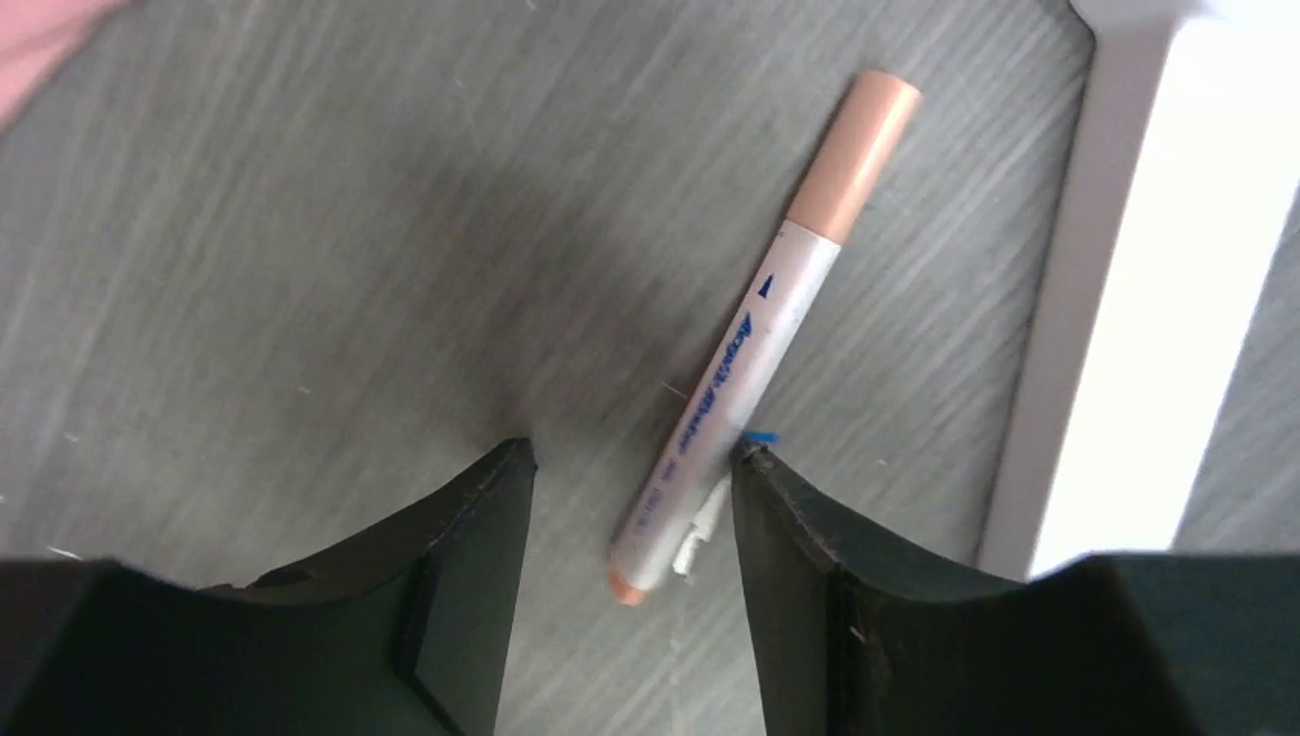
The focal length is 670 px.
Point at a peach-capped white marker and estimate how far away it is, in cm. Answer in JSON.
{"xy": [767, 338], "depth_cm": 13.5}
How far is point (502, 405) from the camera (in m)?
0.147
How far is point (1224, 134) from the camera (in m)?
0.111
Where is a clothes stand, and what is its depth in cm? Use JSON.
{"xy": [1136, 276], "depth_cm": 12.0}
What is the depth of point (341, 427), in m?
0.148
